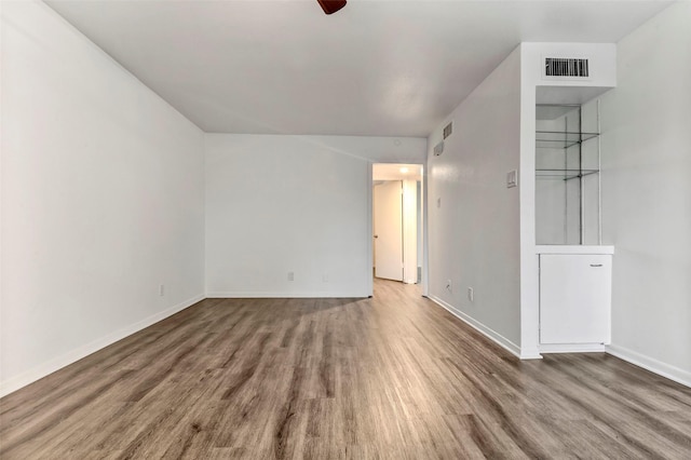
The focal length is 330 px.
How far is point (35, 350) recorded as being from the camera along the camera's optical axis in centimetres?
212

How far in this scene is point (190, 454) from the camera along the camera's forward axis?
1.40 m

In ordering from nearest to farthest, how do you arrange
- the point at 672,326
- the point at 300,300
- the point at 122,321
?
the point at 672,326 → the point at 122,321 → the point at 300,300

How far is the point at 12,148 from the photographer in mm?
2012

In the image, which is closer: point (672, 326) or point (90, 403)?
point (90, 403)

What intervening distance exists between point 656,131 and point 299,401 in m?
3.00

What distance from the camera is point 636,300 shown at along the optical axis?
2.46 metres

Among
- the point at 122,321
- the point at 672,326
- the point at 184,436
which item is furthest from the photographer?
the point at 122,321

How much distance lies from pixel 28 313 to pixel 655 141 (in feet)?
14.3

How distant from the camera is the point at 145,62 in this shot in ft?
9.66

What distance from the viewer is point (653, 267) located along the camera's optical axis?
7.65 ft

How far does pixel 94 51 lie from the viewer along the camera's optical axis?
2691 millimetres

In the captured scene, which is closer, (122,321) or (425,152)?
(122,321)

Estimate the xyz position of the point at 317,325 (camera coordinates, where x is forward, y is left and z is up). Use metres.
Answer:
(3.52, 0.29, -1.02)

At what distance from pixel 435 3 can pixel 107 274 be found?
329 cm

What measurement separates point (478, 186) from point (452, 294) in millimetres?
1422

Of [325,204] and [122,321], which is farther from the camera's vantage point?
[325,204]

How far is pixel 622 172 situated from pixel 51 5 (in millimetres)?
4327

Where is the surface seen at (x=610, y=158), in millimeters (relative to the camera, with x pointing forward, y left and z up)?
(2707, -2180, 591)

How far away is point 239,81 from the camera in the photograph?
130 inches

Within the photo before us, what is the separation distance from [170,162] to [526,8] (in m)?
3.85

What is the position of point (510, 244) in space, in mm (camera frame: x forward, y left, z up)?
(2744, -1373, -122)

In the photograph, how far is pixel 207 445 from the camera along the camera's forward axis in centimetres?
146
